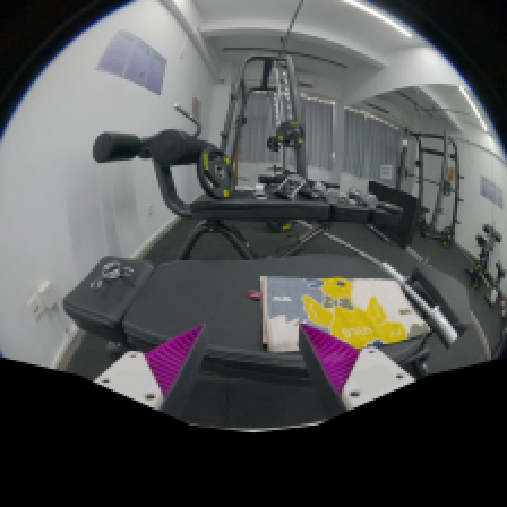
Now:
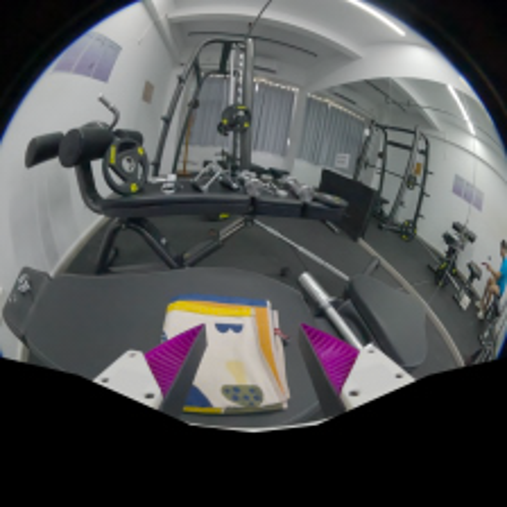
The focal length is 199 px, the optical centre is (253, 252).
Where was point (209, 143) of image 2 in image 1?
[258, 159]
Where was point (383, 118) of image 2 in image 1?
[415, 126]
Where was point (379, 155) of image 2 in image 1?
[416, 163]
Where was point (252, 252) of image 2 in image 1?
hidden
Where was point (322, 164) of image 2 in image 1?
[366, 176]
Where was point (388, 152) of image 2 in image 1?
[423, 160]
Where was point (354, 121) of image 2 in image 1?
[390, 130]
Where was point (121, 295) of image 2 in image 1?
[259, 273]
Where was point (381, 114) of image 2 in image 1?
[412, 121]
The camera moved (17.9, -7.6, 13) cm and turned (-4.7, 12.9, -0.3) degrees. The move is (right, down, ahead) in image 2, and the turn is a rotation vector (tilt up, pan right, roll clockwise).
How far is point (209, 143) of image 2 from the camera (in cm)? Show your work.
Same point in image 1: (258, 159)
Lens distortion: too large to triangulate
Depth ≈ 389.8 cm
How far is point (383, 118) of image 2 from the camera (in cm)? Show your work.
Same point in image 1: (415, 126)
Lens distortion: too large to triangulate
Depth ≈ 386.3 cm
